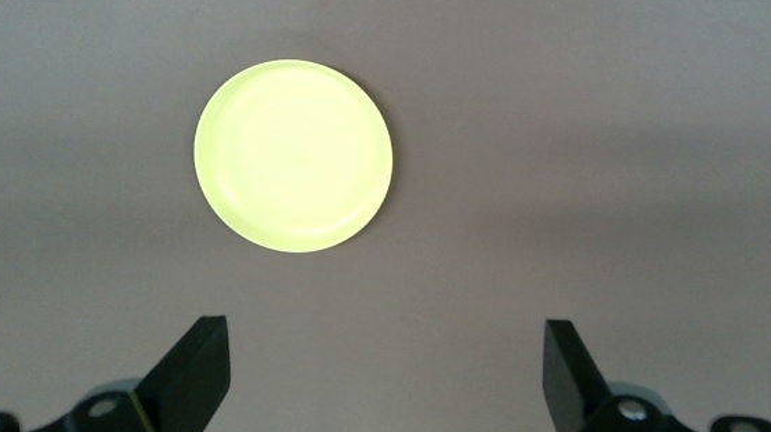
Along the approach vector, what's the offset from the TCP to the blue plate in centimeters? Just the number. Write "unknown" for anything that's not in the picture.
unknown

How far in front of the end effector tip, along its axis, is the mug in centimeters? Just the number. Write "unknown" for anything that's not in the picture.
unknown

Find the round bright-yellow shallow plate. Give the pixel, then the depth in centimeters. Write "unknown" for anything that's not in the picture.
(296,155), 51cm

